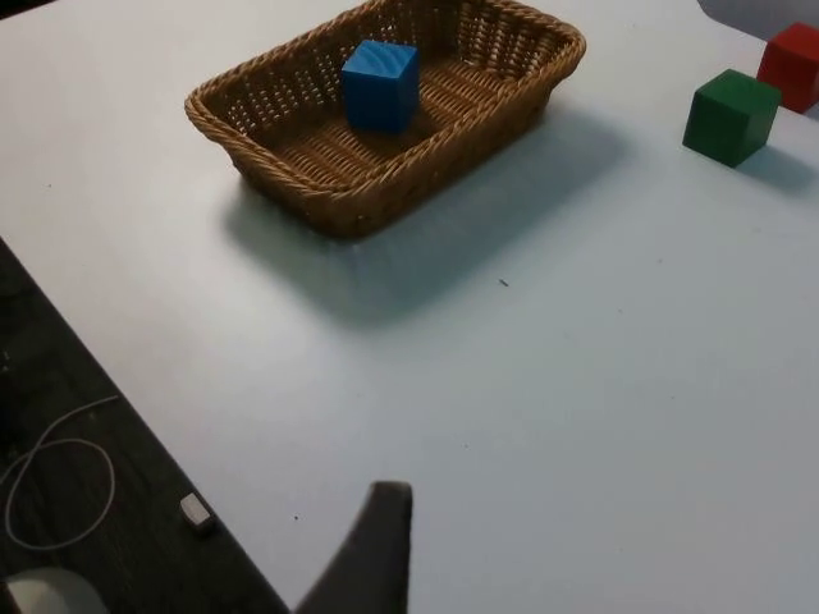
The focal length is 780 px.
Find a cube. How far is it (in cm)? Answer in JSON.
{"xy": [380, 86], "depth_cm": 63.3}
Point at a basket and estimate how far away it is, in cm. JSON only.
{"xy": [321, 197], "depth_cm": 52.7}
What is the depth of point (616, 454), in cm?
45.5
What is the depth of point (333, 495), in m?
0.44
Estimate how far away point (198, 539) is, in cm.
132.0
